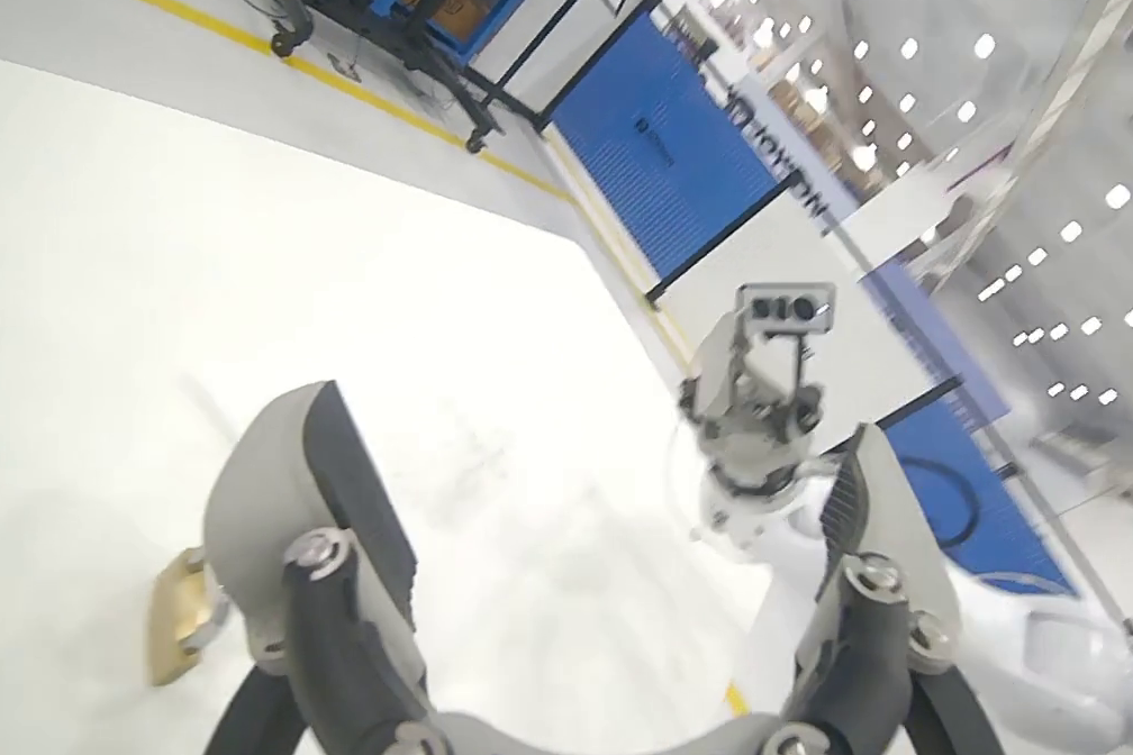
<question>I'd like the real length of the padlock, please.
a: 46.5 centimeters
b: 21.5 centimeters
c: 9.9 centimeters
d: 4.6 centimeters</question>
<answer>d</answer>
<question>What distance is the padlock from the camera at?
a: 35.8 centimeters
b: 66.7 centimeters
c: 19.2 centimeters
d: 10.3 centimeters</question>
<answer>c</answer>
